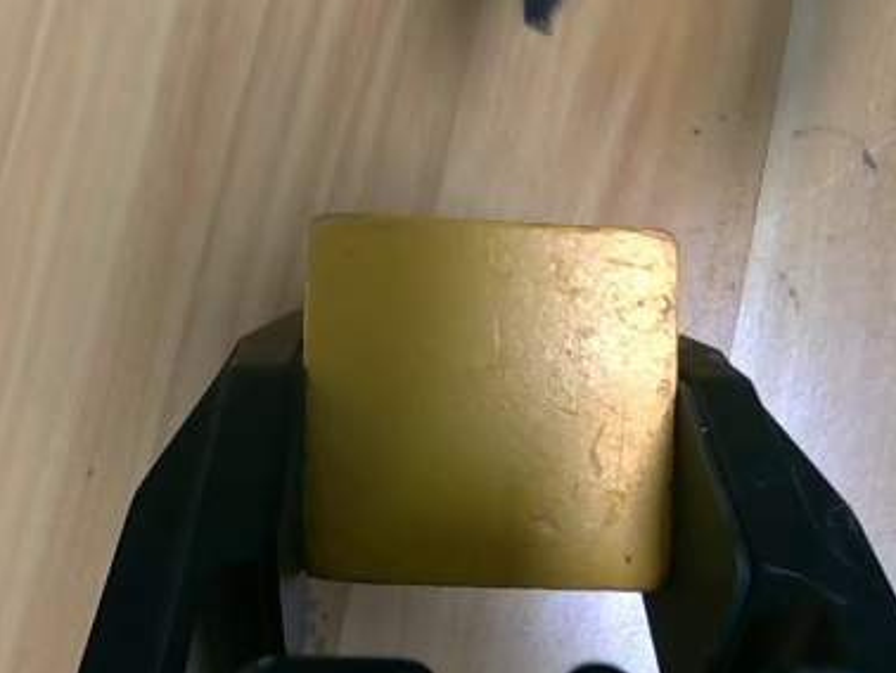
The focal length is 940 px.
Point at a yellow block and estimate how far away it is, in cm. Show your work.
Pixel: (487, 404)
Endpoints: (306, 398), (671, 409)
Apparent span = sqrt((671 - 306)^2 + (409 - 398)^2) = 365 px
Actual span ≈ 3.9 cm
Distance = focal length * actual span / apparent span = 940 * 3.9 / 365 = 10.0 cm
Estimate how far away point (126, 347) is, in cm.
24.3
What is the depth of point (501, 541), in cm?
9.9
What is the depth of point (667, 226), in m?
0.236
